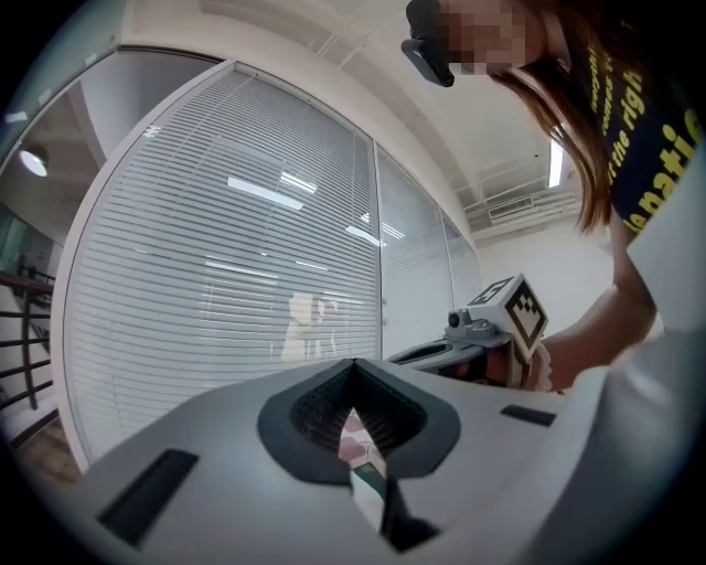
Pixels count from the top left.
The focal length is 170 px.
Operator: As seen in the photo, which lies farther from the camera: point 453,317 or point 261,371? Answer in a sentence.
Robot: In terms of distance to the camera, between point 453,317 and point 261,371 the larger belongs to point 261,371.
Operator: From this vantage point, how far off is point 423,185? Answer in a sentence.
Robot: In this image, the depth of point 423,185 is roughly 1.485 m.
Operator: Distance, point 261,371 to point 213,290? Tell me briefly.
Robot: Straight-line distance, point 261,371 to point 213,290: 0.262 m.
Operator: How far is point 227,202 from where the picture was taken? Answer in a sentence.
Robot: From where the picture was taken, point 227,202 is about 0.413 m away.
